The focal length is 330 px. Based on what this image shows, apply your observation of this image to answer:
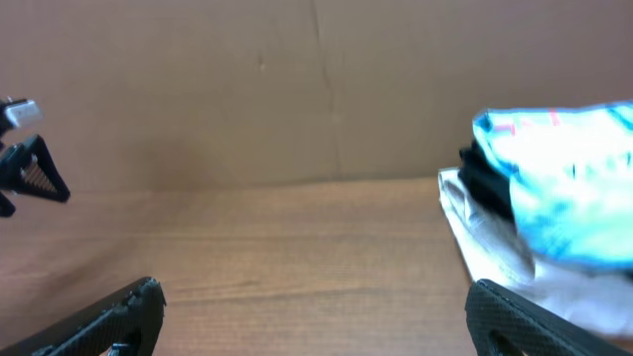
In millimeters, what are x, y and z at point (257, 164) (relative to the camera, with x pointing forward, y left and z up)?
(649, 118, 27)

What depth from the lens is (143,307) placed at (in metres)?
0.085

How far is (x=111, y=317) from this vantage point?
2.82 inches

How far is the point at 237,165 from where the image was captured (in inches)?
25.90

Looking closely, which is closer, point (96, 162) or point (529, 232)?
point (529, 232)

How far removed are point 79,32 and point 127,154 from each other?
0.244m

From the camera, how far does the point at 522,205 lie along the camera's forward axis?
30.4cm

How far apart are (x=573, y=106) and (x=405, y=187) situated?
11.17 inches

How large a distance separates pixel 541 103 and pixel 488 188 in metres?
0.252

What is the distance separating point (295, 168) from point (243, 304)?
0.969 ft

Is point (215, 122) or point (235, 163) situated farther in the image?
point (235, 163)

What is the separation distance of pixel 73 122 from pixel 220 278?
1.604 ft

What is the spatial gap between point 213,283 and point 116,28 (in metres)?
0.446

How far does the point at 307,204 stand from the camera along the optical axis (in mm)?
586

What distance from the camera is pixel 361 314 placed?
0.375m

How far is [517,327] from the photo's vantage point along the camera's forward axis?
0.073 meters

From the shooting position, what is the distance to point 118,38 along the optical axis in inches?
21.26

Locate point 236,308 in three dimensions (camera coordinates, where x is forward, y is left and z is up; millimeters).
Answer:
(411, 102, -166)

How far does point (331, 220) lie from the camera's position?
1.762 feet

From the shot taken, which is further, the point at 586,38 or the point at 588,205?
the point at 586,38

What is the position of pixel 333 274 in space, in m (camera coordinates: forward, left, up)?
(0.434, -0.023, -0.129)

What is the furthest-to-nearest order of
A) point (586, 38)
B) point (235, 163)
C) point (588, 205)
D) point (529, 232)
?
point (235, 163), point (586, 38), point (529, 232), point (588, 205)

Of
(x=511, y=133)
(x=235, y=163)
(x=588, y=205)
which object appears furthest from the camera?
(x=235, y=163)
